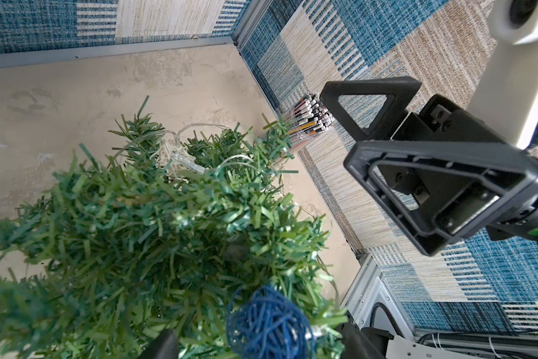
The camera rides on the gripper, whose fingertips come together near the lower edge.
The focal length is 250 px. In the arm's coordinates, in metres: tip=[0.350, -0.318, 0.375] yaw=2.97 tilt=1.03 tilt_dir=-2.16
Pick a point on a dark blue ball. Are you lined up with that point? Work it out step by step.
Dark blue ball: pixel (270, 347)
Going straight down, the gripper lands at: (263, 342)
Error right in the picture ≈ -0.001 m
Error up in the picture ≈ -0.002 m
Picture right, in the arm's axes = (cos(yaw), sin(yaw)) = (cos(2.97), sin(2.97)) = (-0.985, 0.171)
Picture up, in the arm's axes = (-sin(yaw), cos(yaw)) = (-0.171, -0.985)
Move = error right × picture right + error up × picture up = -0.001 × (-0.985, 0.171) + (-0.002) × (-0.171, -0.985) = (0.001, 0.002) m
Goal = tip + move = (0.350, -0.318) + (0.001, 0.002) = (0.351, -0.316) m
Distance to move = √(0.001² + 0.002²) = 0.002 m
Lined up (within 0.02 m)? 0.002 < 0.02, so yes
